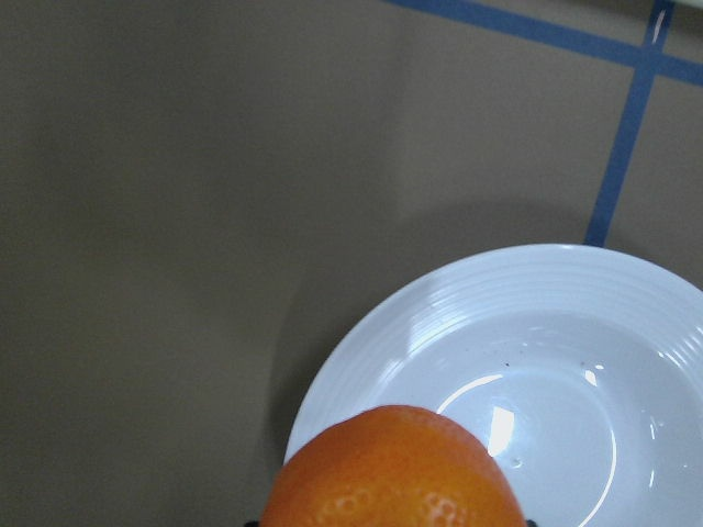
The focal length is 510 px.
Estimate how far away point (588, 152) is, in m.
0.239
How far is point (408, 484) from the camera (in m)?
0.114
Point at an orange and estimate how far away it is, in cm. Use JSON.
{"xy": [397, 466], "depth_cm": 11.8}
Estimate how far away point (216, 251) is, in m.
0.241
